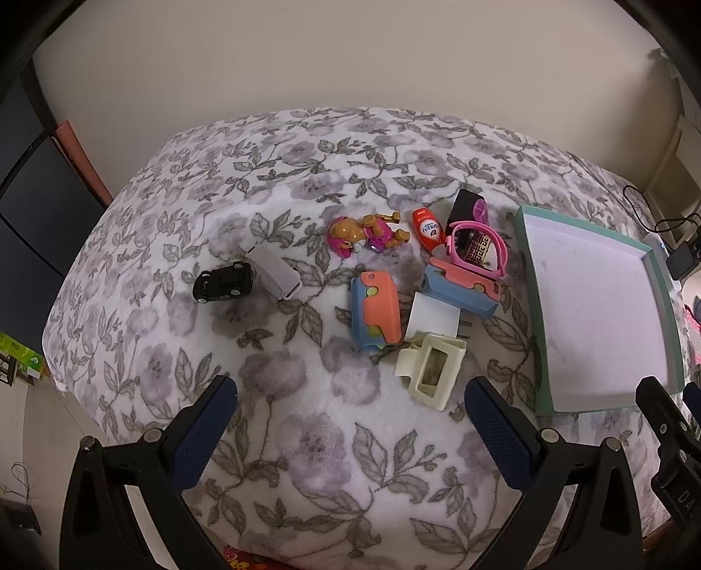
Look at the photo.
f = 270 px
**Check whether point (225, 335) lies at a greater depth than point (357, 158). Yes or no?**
no

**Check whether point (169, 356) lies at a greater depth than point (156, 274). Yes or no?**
no

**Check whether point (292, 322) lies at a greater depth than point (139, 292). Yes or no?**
no

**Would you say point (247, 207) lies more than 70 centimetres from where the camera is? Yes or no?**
no

